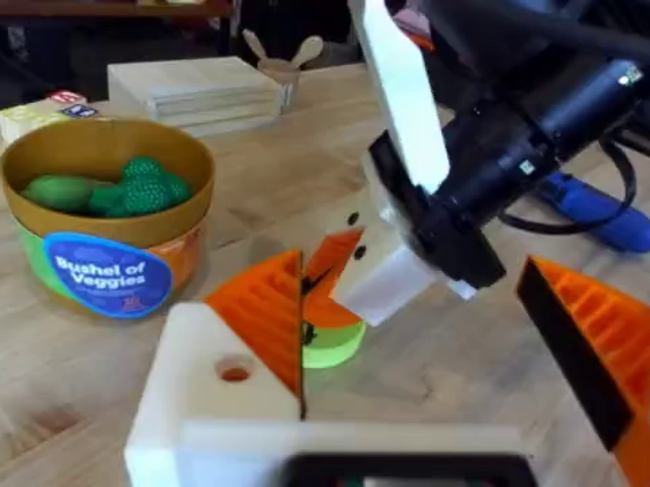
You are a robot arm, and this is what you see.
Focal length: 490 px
Relative to the camera, the spot at pixel (16, 112) sits at a depth of 493 mm.
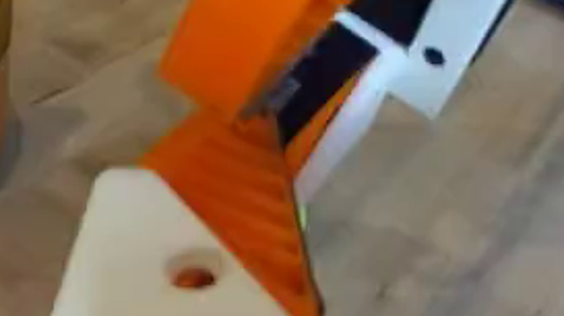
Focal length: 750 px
Relative to the camera, the spot at pixel (329, 238) sits at a depth of 380 mm.
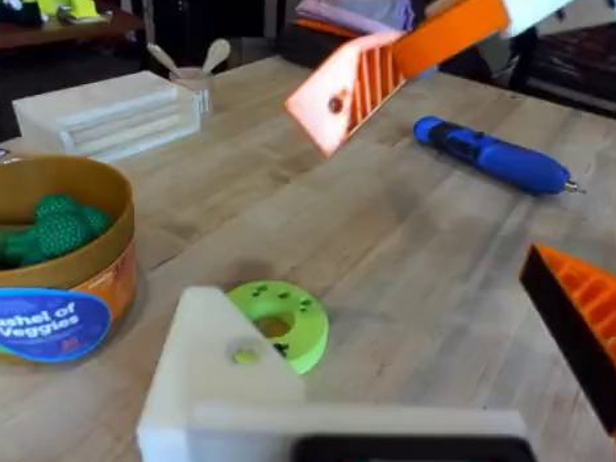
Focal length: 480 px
Relative to the camera, the spot at pixel (337, 329) sits at a depth of 382 mm.
